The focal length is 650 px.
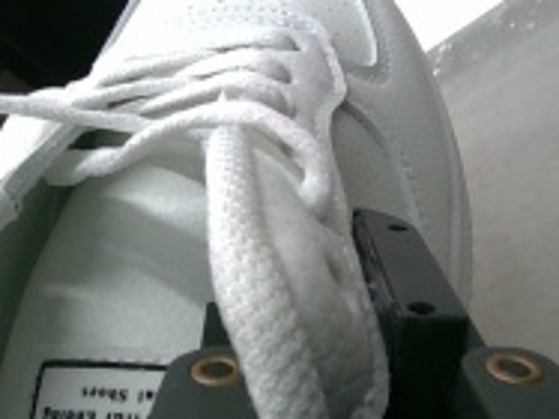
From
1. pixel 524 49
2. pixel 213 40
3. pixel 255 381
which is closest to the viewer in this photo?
pixel 255 381

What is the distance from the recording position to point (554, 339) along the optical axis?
167mm

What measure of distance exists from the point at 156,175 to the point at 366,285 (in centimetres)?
7.0

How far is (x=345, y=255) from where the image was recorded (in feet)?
0.301

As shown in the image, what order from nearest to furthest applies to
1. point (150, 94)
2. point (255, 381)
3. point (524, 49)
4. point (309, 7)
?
point (255, 381), point (150, 94), point (309, 7), point (524, 49)

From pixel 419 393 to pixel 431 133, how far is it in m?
0.105

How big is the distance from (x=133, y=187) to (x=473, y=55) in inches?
7.25

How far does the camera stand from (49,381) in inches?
4.99

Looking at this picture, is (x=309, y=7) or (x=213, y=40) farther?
(x=309, y=7)

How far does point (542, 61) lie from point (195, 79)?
0.155 metres

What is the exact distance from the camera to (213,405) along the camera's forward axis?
67mm

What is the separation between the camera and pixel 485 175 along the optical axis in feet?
0.748

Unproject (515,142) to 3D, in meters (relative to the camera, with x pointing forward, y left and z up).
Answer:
(0.225, -0.081, 0.023)

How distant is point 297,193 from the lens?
0.096 metres

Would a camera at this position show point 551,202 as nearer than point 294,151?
No

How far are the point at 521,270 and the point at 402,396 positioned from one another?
0.124 meters

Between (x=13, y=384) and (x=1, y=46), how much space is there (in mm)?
1433

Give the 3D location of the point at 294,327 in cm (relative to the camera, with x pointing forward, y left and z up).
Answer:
(7.3, -0.2, -1.3)

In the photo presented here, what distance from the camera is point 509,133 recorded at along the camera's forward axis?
0.231 meters

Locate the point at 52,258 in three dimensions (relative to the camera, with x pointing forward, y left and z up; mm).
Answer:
(149, 53, -11)

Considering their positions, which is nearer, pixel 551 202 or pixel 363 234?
pixel 363 234

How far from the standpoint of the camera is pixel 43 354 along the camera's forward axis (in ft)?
0.433

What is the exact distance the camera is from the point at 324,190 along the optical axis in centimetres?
9.7
